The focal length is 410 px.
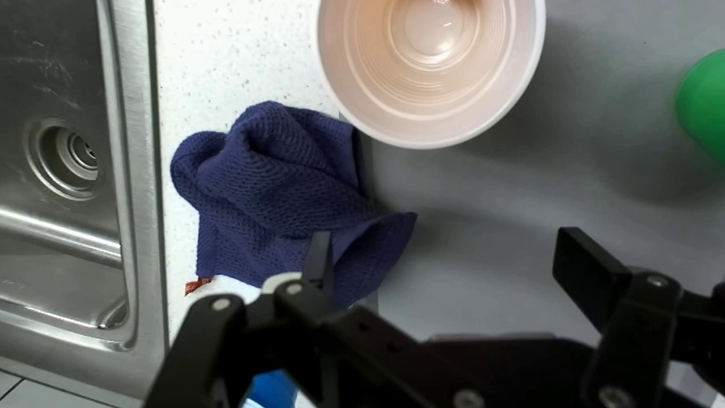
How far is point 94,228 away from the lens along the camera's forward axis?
0.56 m

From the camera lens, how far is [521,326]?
1.194 ft

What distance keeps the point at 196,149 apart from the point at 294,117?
8.1 centimetres

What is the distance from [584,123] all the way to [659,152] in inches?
2.11

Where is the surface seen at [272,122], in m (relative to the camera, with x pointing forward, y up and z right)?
(0.257, 0.048, -0.058)

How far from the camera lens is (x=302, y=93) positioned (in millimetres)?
310

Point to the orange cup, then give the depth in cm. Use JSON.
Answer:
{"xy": [430, 102], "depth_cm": 22.6}

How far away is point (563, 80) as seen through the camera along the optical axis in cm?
27.2

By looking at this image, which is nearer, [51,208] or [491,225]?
[491,225]

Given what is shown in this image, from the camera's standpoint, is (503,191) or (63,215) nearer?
(503,191)

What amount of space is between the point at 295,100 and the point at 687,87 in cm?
25.7

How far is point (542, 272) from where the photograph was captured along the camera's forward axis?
1.105ft

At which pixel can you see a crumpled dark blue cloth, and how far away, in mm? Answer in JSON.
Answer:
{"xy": [272, 175], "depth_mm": 252}

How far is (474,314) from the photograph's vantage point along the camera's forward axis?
14.45 inches

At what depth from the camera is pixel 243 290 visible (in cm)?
40.7

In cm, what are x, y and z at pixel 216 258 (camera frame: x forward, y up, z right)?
(39.4, -5.6, -14.3)

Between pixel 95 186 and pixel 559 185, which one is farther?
pixel 95 186

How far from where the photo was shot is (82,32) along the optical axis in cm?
45.7

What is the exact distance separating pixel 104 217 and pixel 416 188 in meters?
0.47
